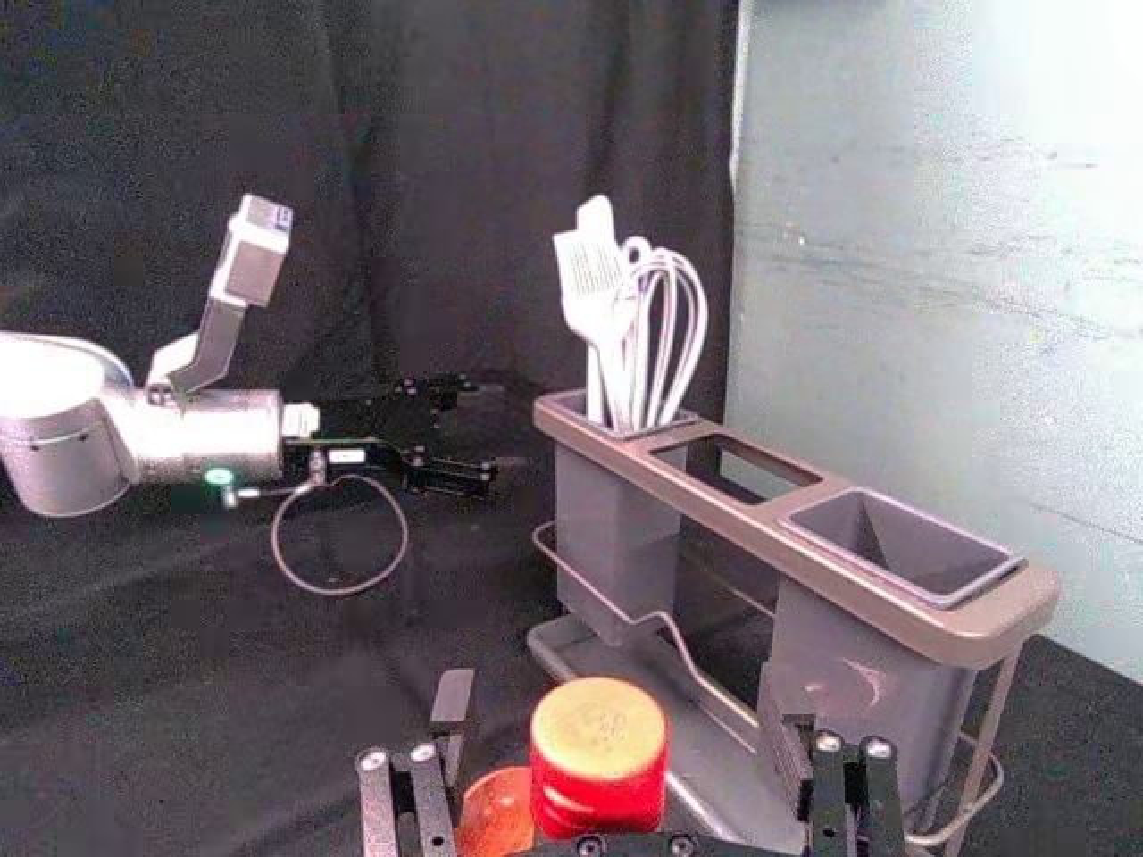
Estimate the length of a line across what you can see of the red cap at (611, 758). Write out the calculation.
True size ≈ 2.9 cm
Edge pixels: (529, 758), (668, 758)
Size in the image = 668 - 529 = 139 px
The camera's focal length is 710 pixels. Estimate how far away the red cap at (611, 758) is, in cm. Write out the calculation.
Depth = focal length * true size / size in the image = 710 * 2.9 / 139 = 14.8 cm
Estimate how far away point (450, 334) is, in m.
0.926
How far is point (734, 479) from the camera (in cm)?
106.1
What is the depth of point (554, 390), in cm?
101.0
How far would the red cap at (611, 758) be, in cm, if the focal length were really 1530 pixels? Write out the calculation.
Depth = focal length * true size / size in the image = 1530 * 2.9 / 139 = 31.9 cm
